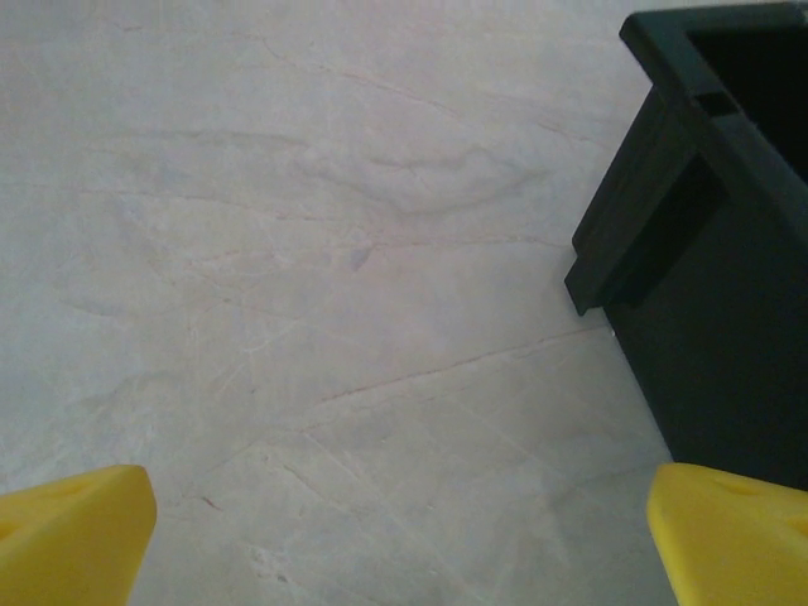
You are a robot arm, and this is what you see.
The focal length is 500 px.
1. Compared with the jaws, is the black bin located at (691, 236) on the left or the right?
Right, that's it.
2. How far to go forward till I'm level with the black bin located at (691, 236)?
The black bin located at (691, 236) is 4.5cm ahead.
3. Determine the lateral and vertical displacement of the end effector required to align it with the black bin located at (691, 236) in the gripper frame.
Move 7.0cm to the right and 3.5cm up.
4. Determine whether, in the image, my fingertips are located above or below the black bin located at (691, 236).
The fingertips appear below the black bin located at (691, 236) in the image.
